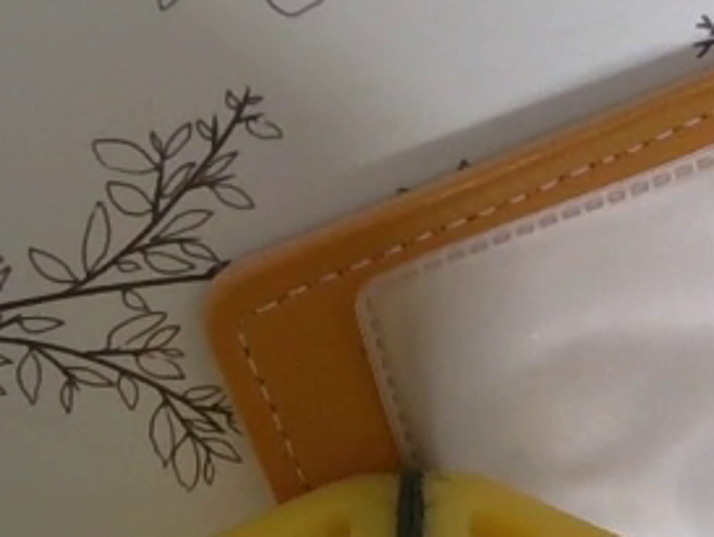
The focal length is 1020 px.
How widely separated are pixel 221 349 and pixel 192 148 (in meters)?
0.02

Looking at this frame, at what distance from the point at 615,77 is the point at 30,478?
0.06 m

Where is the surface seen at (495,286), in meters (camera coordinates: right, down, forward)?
(0.012, 0.001, 0.091)

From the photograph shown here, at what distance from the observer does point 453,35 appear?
0.286 feet

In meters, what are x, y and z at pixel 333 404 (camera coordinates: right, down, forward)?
(-0.002, 0.012, 0.093)

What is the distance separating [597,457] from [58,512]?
1.92 inches

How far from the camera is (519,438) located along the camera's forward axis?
95mm

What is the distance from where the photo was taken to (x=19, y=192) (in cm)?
8.3

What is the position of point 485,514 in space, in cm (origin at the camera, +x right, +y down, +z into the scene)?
(1.0, 1.9, 8.3)

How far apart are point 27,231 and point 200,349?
0.02 metres

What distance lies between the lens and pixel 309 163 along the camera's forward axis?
0.09 m

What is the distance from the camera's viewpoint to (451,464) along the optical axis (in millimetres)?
95

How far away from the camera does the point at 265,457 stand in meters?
0.09

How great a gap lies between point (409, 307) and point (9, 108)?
3.7 centimetres

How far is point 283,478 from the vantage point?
95 millimetres

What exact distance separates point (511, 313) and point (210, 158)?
0.098ft

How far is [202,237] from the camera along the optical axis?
0.09 meters

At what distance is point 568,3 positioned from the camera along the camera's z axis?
8.9cm
